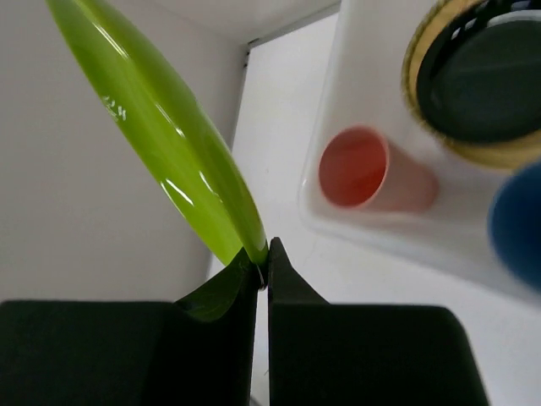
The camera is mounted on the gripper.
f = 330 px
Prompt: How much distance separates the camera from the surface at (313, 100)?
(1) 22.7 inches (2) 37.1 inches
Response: (1)

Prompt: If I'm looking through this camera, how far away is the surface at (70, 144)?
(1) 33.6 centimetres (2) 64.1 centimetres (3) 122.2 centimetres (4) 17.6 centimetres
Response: (2)

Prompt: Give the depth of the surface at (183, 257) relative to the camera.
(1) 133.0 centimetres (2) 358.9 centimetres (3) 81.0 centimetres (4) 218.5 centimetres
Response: (3)

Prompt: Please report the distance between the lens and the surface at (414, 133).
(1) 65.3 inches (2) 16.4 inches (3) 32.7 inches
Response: (2)

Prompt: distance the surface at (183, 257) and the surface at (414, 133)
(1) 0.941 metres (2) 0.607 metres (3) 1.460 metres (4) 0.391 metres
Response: (2)

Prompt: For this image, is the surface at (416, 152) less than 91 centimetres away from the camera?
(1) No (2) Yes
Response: (2)

